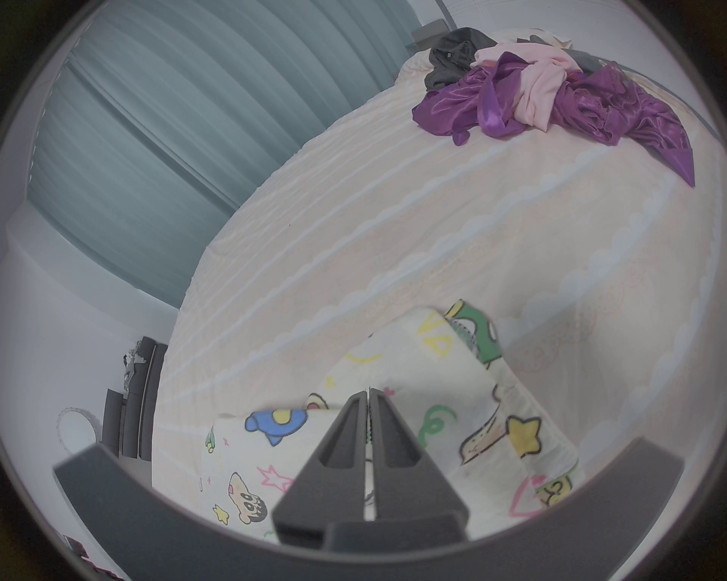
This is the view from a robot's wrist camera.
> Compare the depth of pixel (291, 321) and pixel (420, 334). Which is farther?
pixel (291, 321)
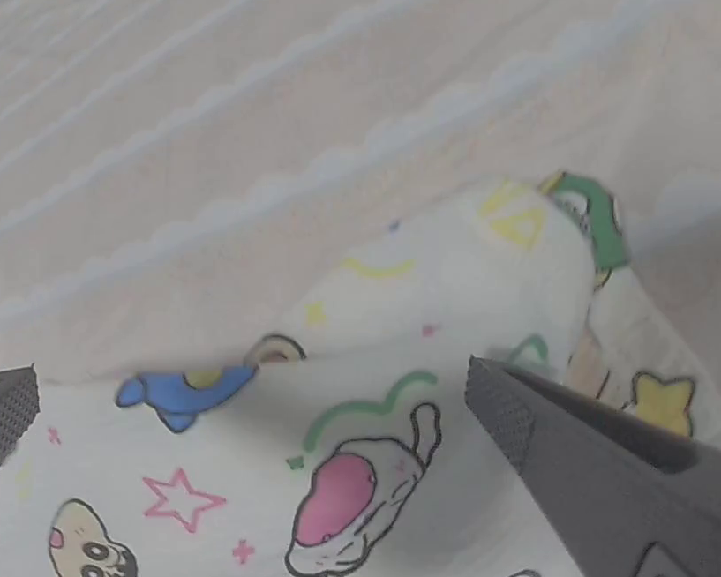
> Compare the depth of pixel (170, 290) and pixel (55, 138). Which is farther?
pixel (55, 138)
